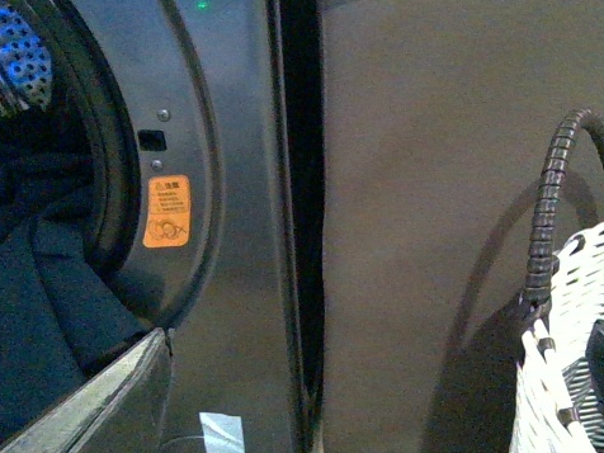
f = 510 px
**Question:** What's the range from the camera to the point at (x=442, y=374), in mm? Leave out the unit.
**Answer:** 448

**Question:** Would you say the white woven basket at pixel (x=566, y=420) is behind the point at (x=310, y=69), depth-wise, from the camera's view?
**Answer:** no

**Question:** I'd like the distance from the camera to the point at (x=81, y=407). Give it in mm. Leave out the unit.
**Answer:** 76

